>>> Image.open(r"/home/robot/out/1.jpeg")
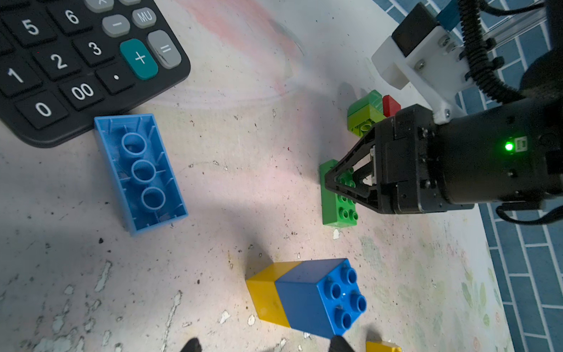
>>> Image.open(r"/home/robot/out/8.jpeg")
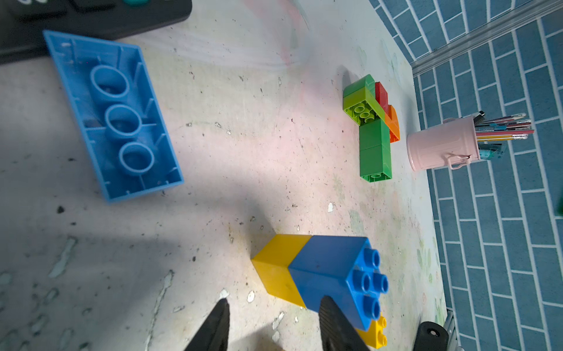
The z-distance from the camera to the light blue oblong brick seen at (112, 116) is 8.8 centimeters.
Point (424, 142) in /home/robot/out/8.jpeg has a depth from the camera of 45.4 centimeters.
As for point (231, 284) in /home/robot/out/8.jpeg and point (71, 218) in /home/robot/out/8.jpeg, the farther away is point (231, 284) in /home/robot/out/8.jpeg.
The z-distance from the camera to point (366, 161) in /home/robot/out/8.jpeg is 28.2 centimeters.
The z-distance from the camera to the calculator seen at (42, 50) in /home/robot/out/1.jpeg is 12.5 centimeters.
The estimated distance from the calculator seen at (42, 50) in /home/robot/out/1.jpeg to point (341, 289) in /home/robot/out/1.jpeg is 19.8 centimeters.
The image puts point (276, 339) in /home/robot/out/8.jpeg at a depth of 15.3 centimeters.
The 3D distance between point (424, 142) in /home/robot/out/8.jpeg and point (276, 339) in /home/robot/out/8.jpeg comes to 50.2 centimeters.
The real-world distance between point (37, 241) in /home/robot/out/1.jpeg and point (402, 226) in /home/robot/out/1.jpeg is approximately 38.9 centimeters.
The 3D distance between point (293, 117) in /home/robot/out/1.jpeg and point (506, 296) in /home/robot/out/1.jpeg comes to 70.4 centimeters.
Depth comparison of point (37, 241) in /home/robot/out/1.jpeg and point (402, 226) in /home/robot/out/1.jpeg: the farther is point (402, 226) in /home/robot/out/1.jpeg.
